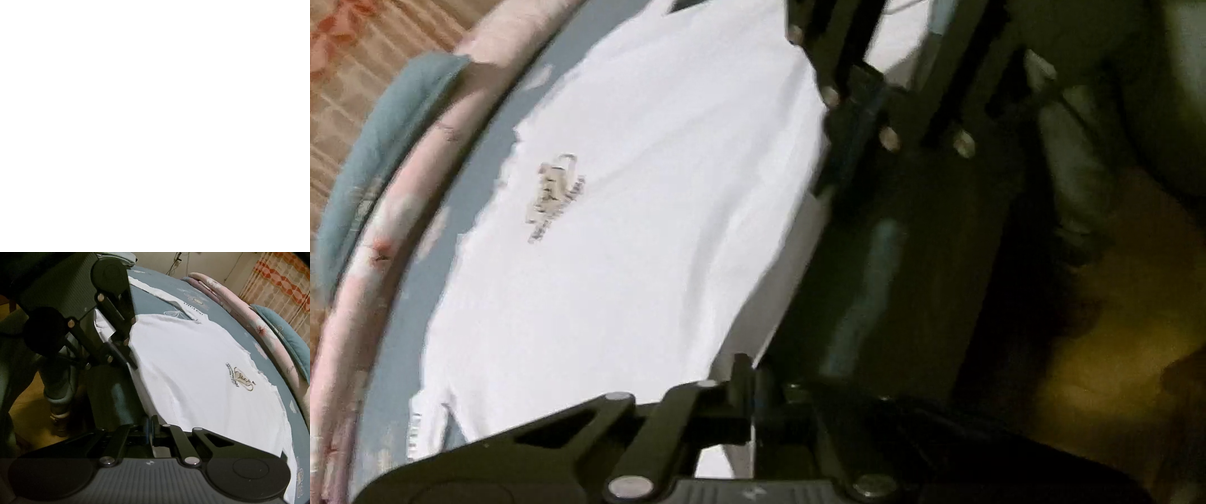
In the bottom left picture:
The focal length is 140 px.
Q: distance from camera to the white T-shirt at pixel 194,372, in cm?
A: The depth is 24.8cm.
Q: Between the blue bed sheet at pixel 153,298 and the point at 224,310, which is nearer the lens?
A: Looks like the blue bed sheet at pixel 153,298.
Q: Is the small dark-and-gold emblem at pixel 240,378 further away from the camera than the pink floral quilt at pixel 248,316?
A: no
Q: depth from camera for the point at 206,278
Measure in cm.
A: About 103.1cm from the camera.
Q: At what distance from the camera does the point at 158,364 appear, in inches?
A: 8.9in, roughly.
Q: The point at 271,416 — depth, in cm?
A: Its depth is about 27.6cm.
